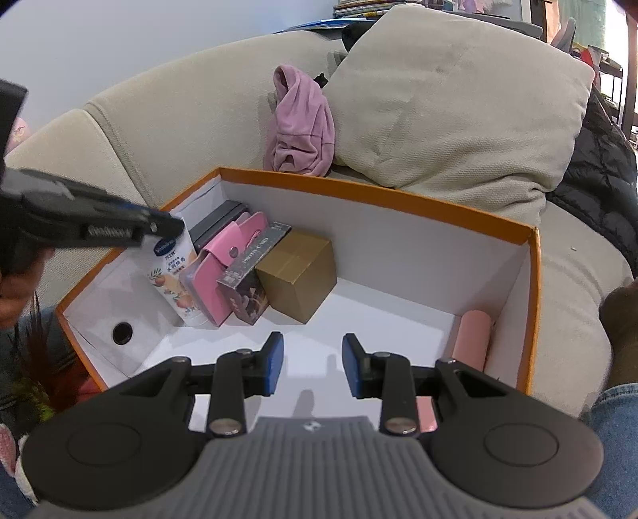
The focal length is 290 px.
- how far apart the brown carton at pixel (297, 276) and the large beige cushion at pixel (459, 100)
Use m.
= 0.331
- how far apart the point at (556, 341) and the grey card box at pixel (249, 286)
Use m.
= 0.302
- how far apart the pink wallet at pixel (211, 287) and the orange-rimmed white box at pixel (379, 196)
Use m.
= 0.167
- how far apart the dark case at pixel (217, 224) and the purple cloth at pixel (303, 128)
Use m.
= 0.237
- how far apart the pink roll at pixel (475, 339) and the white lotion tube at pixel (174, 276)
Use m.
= 0.264
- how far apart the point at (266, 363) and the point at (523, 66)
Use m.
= 0.508
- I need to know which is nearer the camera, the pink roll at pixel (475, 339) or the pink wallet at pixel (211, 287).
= pink roll
